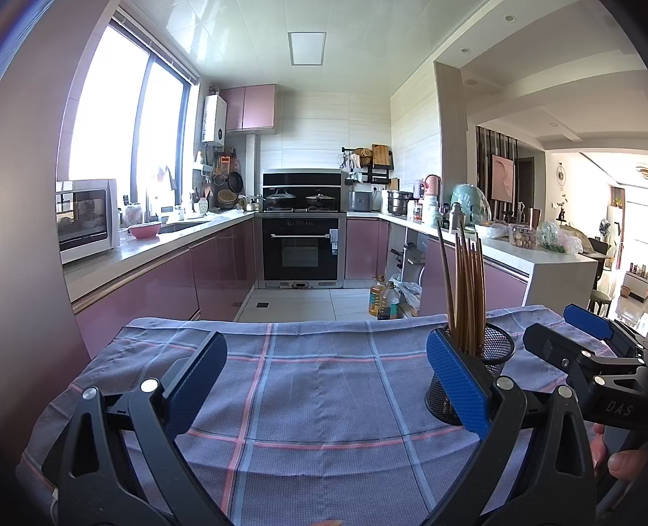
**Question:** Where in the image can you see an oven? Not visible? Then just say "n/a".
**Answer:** column 301, row 247

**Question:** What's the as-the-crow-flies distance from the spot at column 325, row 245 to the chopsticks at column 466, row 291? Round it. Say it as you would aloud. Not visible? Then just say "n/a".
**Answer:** seven feet

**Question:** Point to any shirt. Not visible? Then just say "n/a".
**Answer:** n/a

